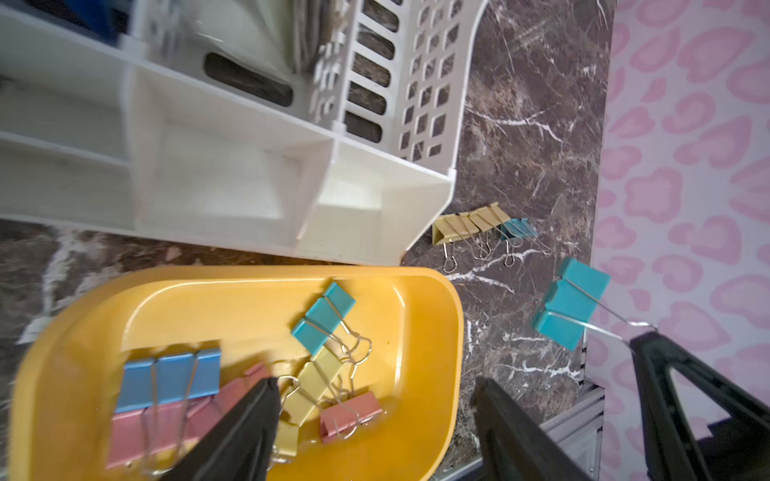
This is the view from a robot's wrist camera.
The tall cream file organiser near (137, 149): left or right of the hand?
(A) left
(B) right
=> (A)
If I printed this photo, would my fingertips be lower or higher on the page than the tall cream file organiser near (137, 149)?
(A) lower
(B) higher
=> (A)
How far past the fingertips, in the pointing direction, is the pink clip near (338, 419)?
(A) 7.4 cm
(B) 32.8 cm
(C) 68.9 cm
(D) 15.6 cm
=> (A)
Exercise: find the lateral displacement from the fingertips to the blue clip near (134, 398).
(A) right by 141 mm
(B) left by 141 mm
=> (B)
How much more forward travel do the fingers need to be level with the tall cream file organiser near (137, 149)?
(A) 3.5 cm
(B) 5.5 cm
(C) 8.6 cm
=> (B)
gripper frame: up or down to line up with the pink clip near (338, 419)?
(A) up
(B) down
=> (B)
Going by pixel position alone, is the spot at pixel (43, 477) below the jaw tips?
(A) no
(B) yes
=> (B)
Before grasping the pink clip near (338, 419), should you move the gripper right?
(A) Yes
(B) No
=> (B)
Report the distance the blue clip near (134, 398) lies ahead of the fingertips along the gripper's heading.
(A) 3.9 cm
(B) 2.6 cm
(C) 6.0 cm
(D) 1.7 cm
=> (A)
